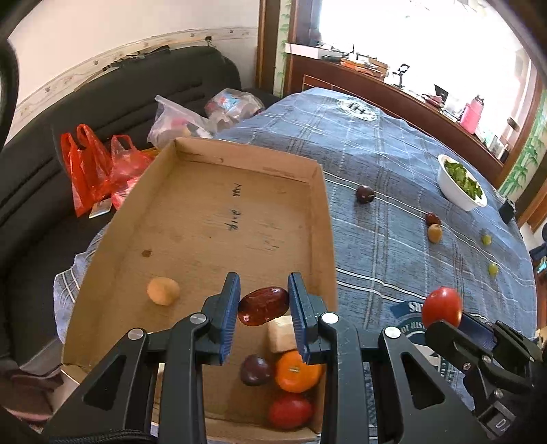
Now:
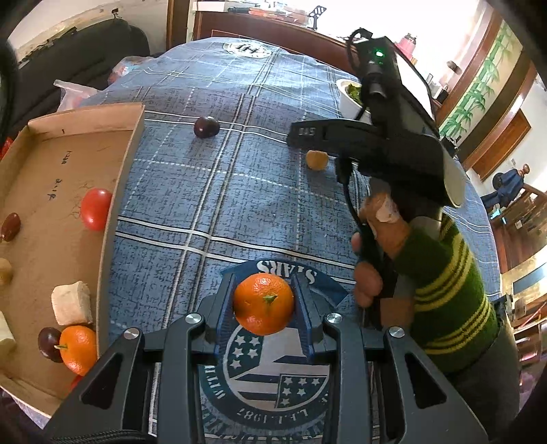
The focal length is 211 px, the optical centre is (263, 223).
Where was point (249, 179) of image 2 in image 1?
[398, 243]
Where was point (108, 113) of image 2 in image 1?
[282, 160]
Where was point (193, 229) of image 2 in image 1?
[374, 277]
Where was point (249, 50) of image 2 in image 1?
[358, 110]
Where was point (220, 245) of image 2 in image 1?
[388, 289]
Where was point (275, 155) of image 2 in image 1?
[408, 224]
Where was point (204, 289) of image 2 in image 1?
[382, 319]
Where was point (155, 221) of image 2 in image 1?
[345, 268]
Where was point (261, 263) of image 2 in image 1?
[410, 303]
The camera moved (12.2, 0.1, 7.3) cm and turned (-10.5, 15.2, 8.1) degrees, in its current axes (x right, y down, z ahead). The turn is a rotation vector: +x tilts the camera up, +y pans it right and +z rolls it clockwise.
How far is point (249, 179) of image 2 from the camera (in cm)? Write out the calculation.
Same point in image 1: (398, 243)
Lens distortion: too large to triangulate
Depth ≈ 19.8 cm
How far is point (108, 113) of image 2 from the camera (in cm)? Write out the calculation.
Same point in image 1: (282, 160)
Lens distortion: too large to triangulate
Depth ≈ 17.0 cm
